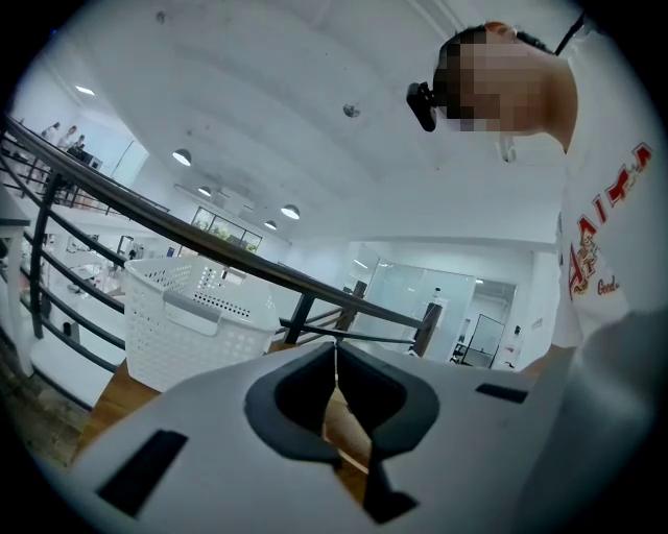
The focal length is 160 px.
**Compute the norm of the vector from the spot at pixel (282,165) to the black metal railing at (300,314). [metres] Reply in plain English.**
Best guess: 4.63 m.

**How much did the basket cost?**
The photo doesn't show the basket's price, so I can't tell.

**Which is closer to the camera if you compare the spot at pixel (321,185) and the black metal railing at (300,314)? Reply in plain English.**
The closer one is the black metal railing at (300,314).

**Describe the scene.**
A wide fisheye view shows a bright white indoor space with hanging lamps, glass partitions and a dark curved railing. A white perforated basket sits near the railing, and a person in a white top with red lettering stands on the right. Black gripper jaws are in the foreground, and a few people are visible far off at the upper left.

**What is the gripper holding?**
Nothing that can be seen.

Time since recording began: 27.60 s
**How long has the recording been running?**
27.60 s

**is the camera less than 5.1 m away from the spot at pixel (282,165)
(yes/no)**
yes

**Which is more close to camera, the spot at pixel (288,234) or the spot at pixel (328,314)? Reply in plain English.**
the spot at pixel (328,314)

